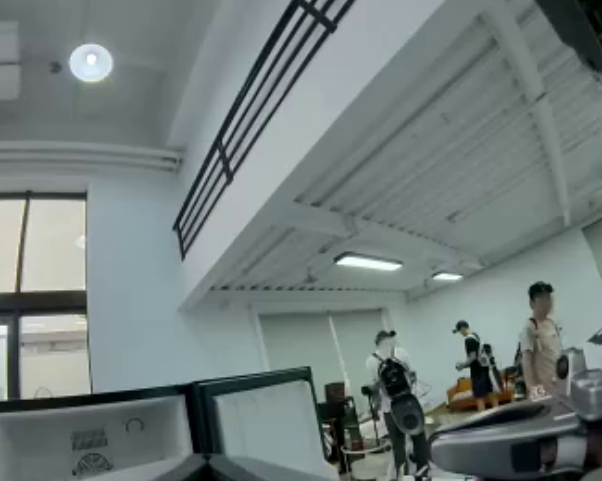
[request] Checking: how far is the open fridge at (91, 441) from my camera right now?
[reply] 40.4 centimeters.
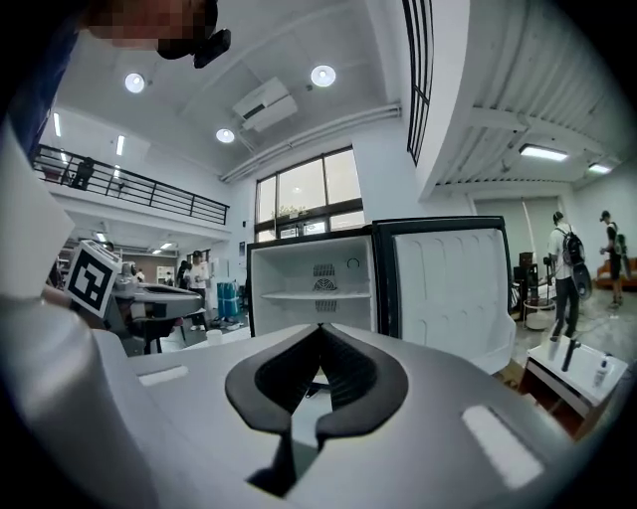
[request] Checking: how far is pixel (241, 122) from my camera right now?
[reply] 320.0 centimeters.
